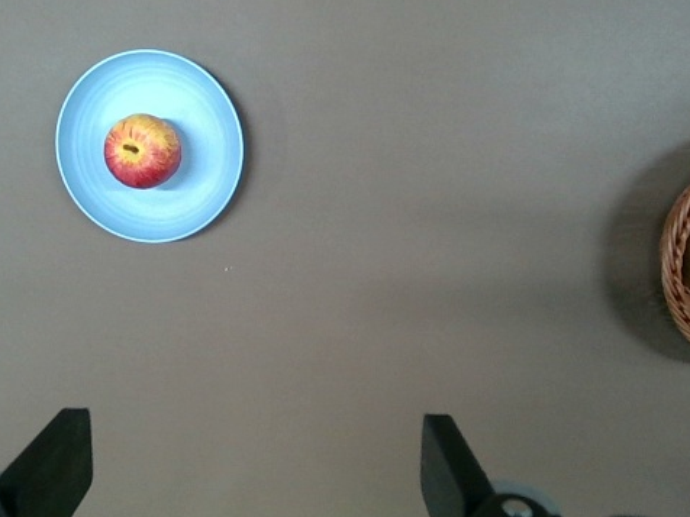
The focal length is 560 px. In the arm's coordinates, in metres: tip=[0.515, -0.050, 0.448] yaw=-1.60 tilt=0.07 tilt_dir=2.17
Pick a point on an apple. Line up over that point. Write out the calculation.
Apple: at (141, 144)
Where the gripper would land: (308, 236)
Gap right in the image ≈ -0.157 m
Gap up in the image ≈ 0.101 m
Image right, in the arm's axes = (cos(yaw), sin(yaw)) = (cos(-1.60), sin(-1.60)) = (-0.029, -1.000)
Image up, in the arm's axes = (-sin(yaw), cos(yaw)) = (1.000, -0.029)
Move = gap right × image right + gap up × image up = -0.157 × (-0.029, -1.000) + 0.101 × (1.000, -0.029) = (0.106, 0.154) m
Target = tip + move = (0.515, -0.050) + (0.106, 0.154) = (0.621, 0.104) m
Distance to move = √(0.106² + 0.154²) = 0.187 m
Already lined up (within 0.02 m)? 0.187 ≥ 0.02, so no
